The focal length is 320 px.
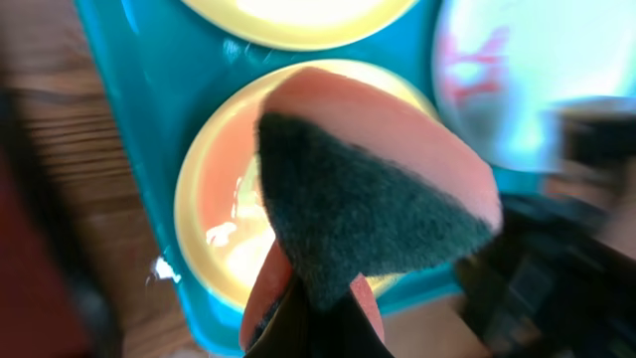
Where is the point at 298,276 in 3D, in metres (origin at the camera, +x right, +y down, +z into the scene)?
(-0.005, 0.024, 0.081)

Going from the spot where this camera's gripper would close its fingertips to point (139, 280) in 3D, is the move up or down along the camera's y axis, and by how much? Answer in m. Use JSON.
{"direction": "down", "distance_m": 0.039}

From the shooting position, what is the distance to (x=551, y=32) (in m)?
0.262

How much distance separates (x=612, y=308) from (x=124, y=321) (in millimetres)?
297

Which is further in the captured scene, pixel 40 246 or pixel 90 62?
pixel 40 246

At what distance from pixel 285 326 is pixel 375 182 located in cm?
3.4

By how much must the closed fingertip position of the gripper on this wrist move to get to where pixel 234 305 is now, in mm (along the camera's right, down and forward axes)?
(-67, 67, 162)

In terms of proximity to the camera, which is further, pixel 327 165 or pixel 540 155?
pixel 540 155

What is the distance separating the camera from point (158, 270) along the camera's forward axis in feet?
0.758

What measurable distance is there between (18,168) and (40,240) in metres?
0.047

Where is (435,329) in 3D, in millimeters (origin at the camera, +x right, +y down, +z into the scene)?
(128, 166, 355)

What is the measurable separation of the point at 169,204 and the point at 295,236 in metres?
0.170

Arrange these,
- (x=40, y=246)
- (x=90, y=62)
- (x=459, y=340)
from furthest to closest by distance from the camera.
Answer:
1. (x=459, y=340)
2. (x=40, y=246)
3. (x=90, y=62)

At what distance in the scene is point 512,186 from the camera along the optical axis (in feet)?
1.018

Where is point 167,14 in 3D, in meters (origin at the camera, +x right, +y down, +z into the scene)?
(-0.086, -0.094, 0.181)

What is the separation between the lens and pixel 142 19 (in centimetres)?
17.8

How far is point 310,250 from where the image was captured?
0.072m

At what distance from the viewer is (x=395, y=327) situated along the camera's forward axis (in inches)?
13.07

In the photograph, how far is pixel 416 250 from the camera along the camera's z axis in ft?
0.242

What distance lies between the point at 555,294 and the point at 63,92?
0.285 metres

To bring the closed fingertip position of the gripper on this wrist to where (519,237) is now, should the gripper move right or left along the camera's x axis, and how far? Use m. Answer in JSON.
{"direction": "right", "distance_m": 0.110}

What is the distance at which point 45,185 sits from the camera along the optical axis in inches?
7.50

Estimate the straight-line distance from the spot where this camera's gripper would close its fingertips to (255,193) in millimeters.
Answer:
145

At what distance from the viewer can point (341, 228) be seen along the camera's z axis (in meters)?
0.070

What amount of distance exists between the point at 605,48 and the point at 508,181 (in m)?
0.141

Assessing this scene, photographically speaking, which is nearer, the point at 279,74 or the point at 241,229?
the point at 279,74

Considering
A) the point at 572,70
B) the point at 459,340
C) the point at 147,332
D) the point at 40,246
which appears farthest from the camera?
the point at 459,340
